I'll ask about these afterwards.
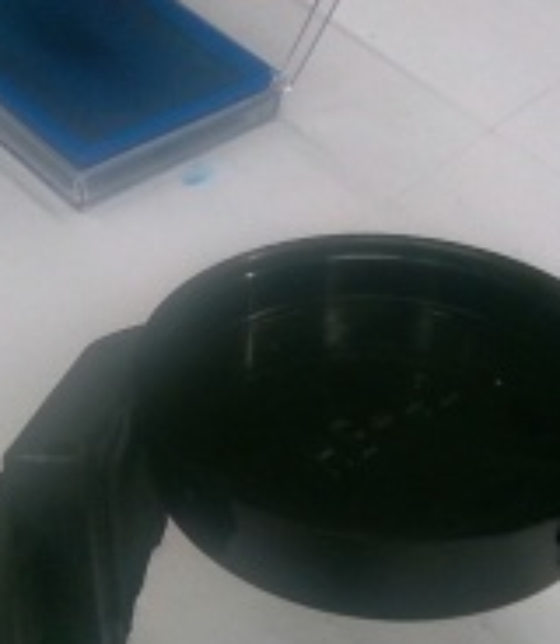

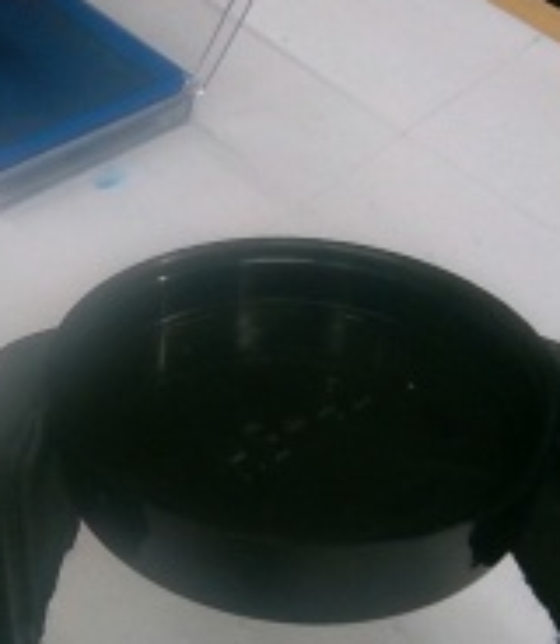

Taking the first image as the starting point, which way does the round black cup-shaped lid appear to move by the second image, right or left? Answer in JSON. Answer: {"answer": "left"}
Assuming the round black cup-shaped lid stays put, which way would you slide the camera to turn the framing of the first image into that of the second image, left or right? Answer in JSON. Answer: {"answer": "right"}
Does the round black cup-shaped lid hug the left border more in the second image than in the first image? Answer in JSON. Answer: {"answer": "yes"}
